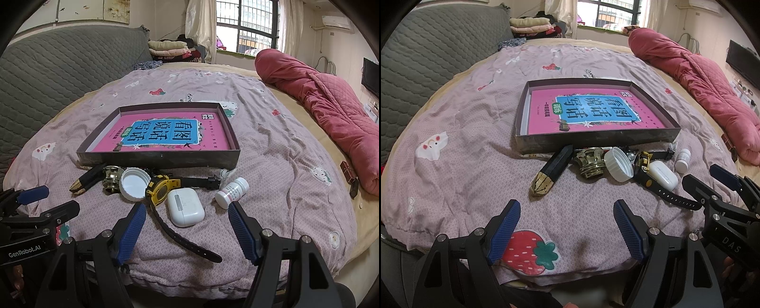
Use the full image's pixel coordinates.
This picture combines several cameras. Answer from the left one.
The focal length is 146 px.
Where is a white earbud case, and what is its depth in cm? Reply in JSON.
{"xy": [186, 206], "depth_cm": 18.1}
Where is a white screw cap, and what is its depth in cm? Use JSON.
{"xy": [134, 184], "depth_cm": 19.9}
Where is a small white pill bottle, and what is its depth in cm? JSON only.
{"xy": [232, 189], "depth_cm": 18.5}
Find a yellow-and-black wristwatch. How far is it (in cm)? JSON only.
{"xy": [161, 189], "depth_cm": 19.6}
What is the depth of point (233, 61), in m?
2.202
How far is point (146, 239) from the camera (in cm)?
15.4
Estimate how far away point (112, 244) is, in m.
0.066
